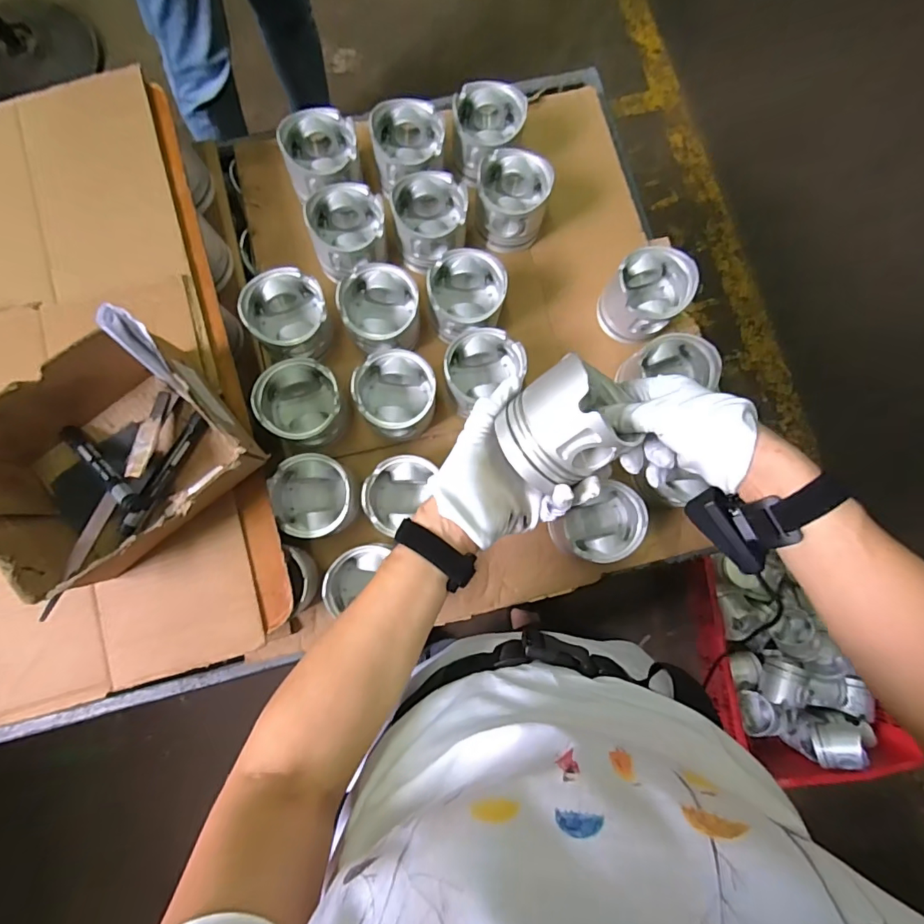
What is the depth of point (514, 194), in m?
0.61
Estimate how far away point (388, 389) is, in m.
0.55
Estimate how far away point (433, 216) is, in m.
0.59
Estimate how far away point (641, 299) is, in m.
0.58
